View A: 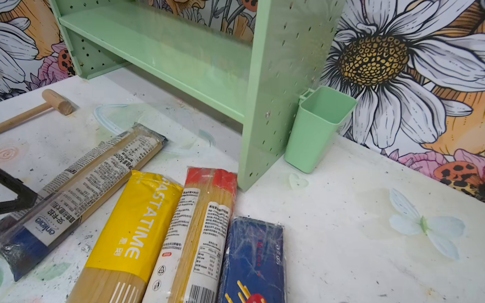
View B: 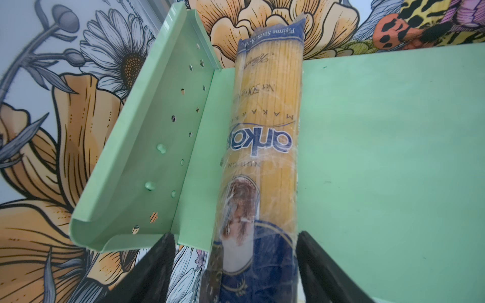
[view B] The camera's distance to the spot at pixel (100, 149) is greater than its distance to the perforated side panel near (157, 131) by 5.2 cm.
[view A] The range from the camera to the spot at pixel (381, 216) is 36.8 cm.
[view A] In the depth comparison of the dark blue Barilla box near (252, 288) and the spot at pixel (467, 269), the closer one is the dark blue Barilla box near (252, 288).
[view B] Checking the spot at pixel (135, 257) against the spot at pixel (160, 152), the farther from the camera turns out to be the spot at pixel (135, 257).
